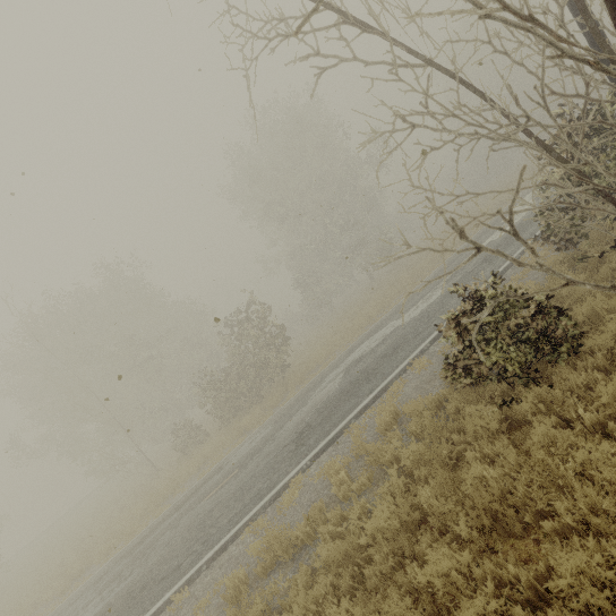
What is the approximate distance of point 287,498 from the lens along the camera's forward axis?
27.5ft

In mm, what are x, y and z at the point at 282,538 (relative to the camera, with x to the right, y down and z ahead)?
(-470, 4253, 6541)

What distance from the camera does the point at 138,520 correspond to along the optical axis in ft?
54.2

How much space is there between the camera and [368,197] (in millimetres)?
34763

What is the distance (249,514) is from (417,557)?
544 centimetres

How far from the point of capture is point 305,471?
365 inches

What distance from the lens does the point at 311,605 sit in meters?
4.74

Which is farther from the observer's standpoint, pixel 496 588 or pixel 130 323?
pixel 130 323

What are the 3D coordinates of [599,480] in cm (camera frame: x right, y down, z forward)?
(312, 185, 378)

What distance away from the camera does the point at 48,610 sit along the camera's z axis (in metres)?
14.2

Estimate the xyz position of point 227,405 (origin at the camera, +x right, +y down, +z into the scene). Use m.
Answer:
(-4.59, 5.59, 20.45)

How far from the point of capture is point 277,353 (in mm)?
20338

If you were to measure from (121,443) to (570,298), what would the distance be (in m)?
33.4

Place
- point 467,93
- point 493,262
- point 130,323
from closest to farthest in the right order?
point 493,262, point 130,323, point 467,93

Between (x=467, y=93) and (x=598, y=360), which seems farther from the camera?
(x=467, y=93)

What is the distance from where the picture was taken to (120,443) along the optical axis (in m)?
30.7

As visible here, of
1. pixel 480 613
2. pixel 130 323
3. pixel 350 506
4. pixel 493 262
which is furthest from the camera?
pixel 130 323

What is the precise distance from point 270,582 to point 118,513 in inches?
820

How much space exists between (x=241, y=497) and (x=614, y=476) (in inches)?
352

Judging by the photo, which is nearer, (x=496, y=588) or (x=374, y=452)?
(x=496, y=588)

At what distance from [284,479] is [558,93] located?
9.65 metres
